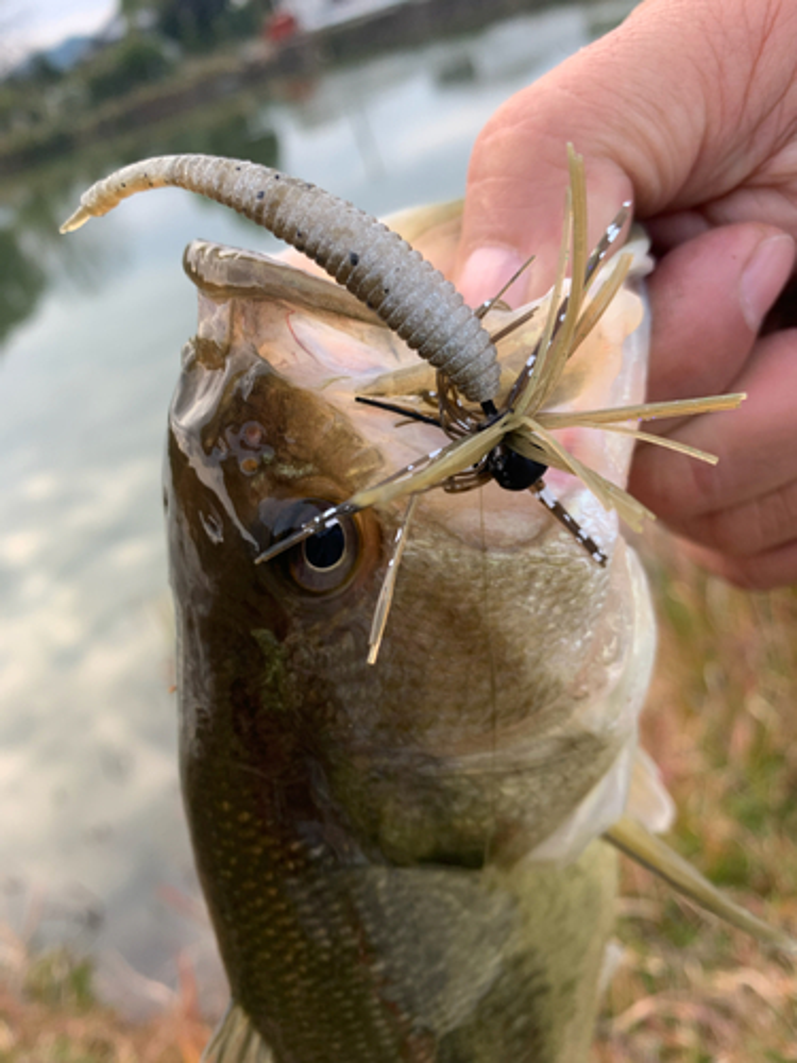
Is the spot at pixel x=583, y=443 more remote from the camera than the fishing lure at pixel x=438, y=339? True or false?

true

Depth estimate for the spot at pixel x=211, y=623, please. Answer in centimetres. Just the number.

19

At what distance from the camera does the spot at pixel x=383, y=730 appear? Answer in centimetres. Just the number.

20

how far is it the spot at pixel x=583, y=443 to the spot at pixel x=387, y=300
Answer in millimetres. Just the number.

56

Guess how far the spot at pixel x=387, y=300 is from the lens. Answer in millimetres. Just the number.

139

